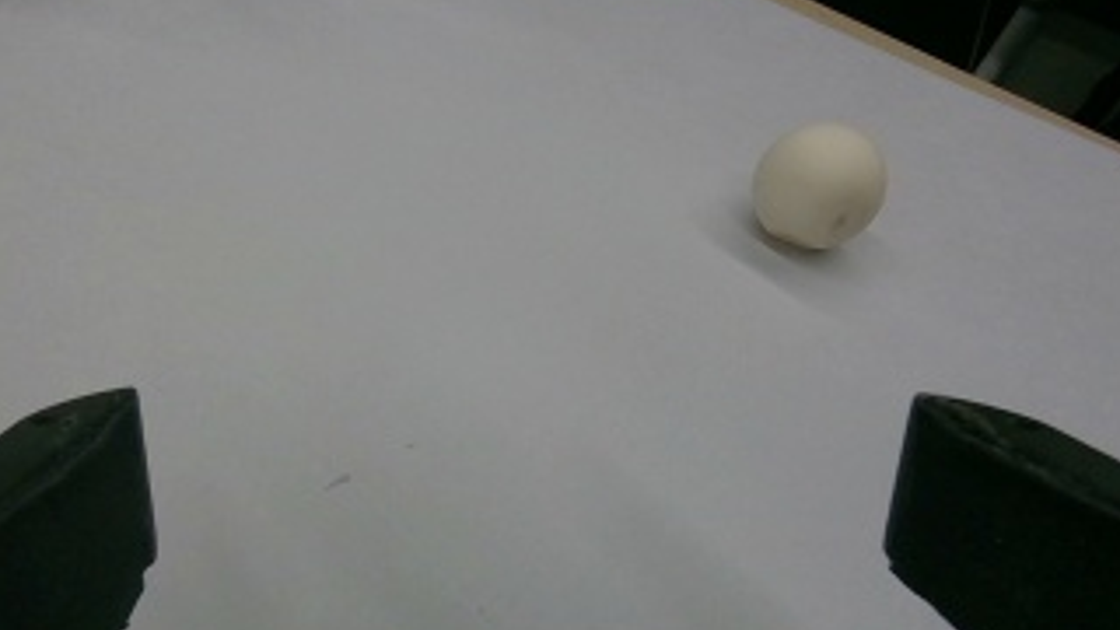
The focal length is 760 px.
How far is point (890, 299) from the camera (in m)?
0.242
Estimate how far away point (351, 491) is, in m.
0.165
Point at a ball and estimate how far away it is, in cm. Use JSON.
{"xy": [817, 183], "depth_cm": 23.3}
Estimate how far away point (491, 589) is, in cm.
15.5
